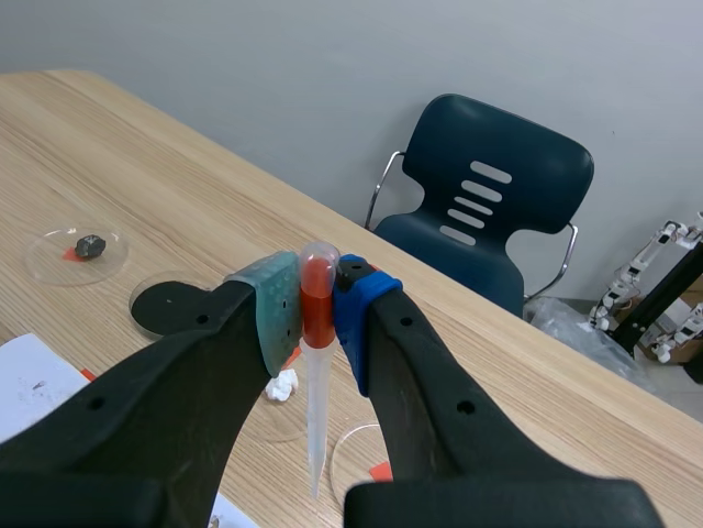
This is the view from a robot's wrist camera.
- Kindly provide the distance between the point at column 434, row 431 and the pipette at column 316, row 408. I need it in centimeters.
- 8.8 cm
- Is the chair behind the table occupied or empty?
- Empty
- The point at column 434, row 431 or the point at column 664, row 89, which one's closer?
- the point at column 434, row 431
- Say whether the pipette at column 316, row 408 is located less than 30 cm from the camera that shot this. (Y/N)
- Y
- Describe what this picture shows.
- A black two-fingered gripper holds a small plastic pipette above a wooden table with clear round dishes and paper on it, with a dark chair against a grey wall behind.
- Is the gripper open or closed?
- The gripper is closed around the object between its fingers.
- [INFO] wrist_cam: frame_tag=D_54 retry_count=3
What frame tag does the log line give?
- The frame tag is D_54.
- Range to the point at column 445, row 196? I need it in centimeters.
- 116.4 cm
